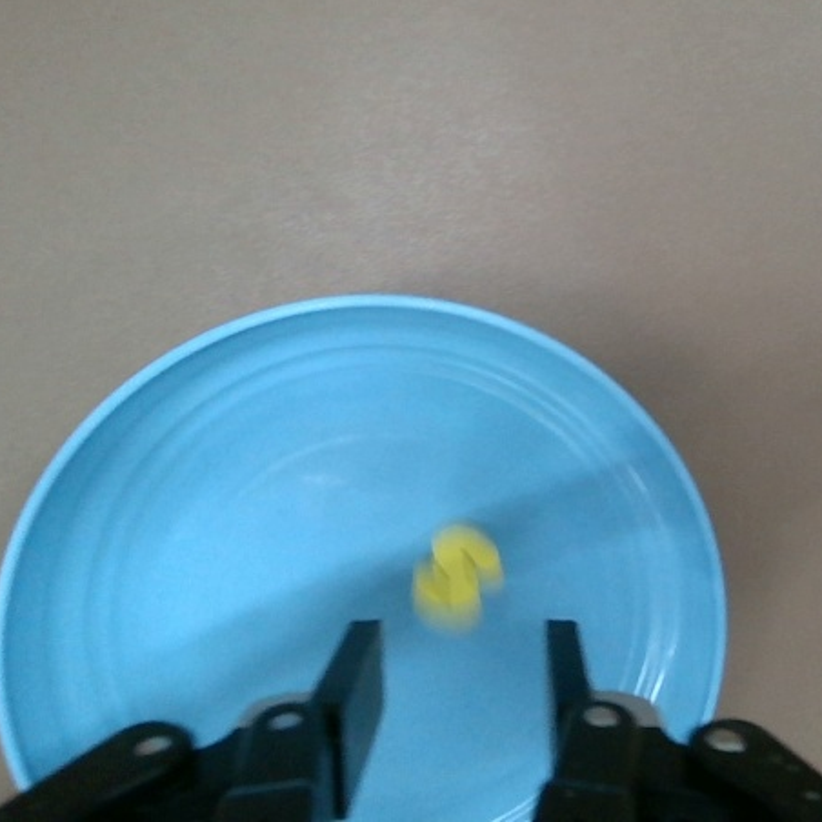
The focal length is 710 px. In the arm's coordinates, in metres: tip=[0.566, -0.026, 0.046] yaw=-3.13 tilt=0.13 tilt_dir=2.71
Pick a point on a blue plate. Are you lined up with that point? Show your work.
Blue plate: pixel (137, 493)
Spot straight below the gripper: (453, 584)
Gap right in the image ≈ -0.085 m
Gap up in the image ≈ 0.033 m
Image right, in the arm's axes = (cos(yaw), sin(yaw)) = (cos(-3.13), sin(-3.13)) = (-1.000, -0.012)
Image up, in the arm's axes = (-sin(yaw), cos(yaw)) = (0.012, -1.000)
Move = gap right · image right + gap up · image up = -0.085 · (-1.000, -0.012) + 0.033 · (0.012, -1.000) = (0.085, -0.032) m
Goal = tip + move = (0.566, -0.026) + (0.085, -0.032) = (0.651, -0.058) m
Distance to move = √(0.085² + (-0.032)²) = 0.091 m
Lined up (within 0.02 m)? 0.091 ≥ 0.02, so no
